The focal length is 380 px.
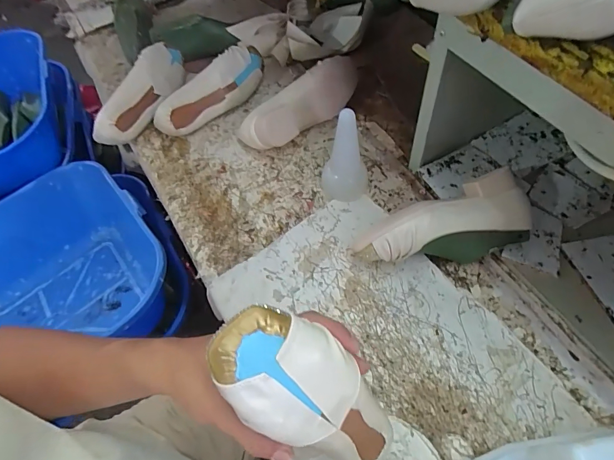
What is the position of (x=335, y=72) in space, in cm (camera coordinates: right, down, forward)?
(4.7, -25.4, 60.4)

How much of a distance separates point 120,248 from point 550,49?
929mm

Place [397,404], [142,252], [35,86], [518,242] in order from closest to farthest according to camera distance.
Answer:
[397,404], [518,242], [142,252], [35,86]

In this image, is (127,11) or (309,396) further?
(127,11)

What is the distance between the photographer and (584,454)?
26.5 centimetres

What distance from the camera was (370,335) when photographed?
17.43 inches

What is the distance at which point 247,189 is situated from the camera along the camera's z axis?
22.84 inches

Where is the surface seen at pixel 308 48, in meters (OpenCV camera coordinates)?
(0.006, -0.338, 0.701)

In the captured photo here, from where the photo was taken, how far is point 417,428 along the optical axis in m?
0.387

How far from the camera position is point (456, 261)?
0.481 m

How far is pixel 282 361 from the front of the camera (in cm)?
25.0

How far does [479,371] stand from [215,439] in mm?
372

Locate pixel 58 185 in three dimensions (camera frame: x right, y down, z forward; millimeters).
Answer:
(-578, -105, 933)

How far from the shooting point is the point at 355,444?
323 mm

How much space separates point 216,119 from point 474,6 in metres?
0.486

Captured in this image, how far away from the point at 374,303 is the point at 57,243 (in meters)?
0.838

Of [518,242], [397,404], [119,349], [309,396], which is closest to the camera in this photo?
[309,396]

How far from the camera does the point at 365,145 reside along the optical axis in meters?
0.609

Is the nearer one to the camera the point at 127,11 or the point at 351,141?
the point at 351,141

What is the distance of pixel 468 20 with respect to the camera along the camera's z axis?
0.316 meters

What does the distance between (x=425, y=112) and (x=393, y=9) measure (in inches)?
17.98

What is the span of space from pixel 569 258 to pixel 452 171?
194 millimetres

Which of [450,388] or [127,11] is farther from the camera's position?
[127,11]
